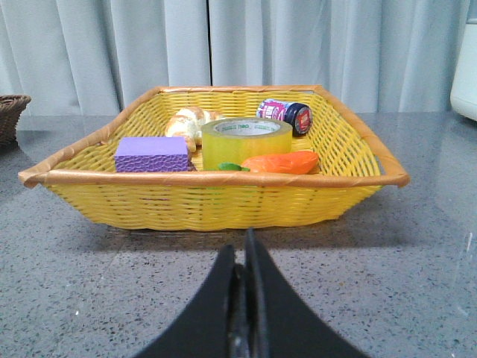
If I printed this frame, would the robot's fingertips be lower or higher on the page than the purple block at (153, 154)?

Lower.

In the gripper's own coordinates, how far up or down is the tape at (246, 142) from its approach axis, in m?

Down by 0.040 meters.

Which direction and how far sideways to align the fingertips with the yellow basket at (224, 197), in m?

Left by 0.013 meters.

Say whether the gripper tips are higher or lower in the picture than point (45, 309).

Higher.

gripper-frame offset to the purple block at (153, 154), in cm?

Left by 7.5 centimeters, down by 2.6 centimeters, forward by 19.7 centimeters.

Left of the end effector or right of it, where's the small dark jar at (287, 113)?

Right.

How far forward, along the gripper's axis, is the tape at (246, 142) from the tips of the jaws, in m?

0.283 meters.

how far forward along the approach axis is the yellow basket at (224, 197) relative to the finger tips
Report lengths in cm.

15.7 centimeters.

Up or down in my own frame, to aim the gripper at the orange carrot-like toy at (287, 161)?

Down.

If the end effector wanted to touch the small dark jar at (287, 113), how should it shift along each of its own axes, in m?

Right by 0.069 meters, down by 0.041 meters, forward by 0.439 meters.

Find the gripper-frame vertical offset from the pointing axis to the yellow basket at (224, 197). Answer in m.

Down by 0.047 meters.

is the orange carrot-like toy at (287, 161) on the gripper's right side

Yep.

